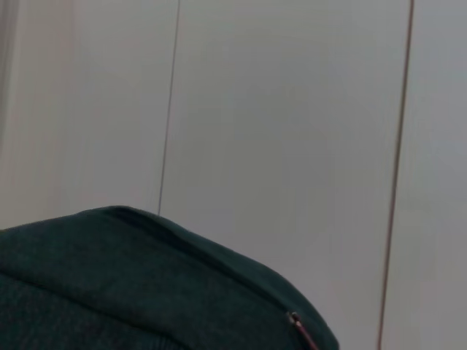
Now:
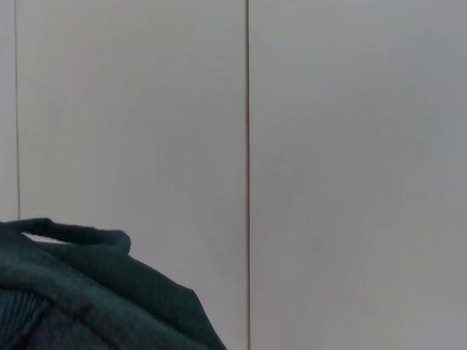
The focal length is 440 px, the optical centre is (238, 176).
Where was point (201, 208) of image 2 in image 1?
[335, 247]
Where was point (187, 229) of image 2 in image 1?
[319, 267]
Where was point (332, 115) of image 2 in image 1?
out of view
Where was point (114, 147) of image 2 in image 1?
[254, 174]
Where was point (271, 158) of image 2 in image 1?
[423, 207]
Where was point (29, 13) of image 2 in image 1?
[192, 41]
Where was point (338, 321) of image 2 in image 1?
out of view
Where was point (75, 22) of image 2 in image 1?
[233, 53]
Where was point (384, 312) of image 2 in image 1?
out of view
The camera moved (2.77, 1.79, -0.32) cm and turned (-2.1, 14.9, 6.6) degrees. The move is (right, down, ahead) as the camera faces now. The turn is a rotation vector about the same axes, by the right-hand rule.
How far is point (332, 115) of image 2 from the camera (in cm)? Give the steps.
In image 1: out of view, so can't triangulate
Estimated depth ≈ 42.2 cm
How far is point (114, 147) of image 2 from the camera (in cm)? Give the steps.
In image 1: (254, 174)
Lens distortion: small
Corrected for the turn = (254, 174) rotated by (2.1, -14.9, -6.6) degrees = (137, 162)
Disparity in x = 137 − 114 = 23 px
Pixels from centre = 137 − 238 = -101 px
Depth = (focal length × move right − pixels from centre × move ahead) ÷ disparity = (440 × 2.77 − (-101) × (-0.32)) ÷ 23 = (1218.8 − 32.32) ÷ 23 = 1186.48 ÷ 23 = 51.6 cm
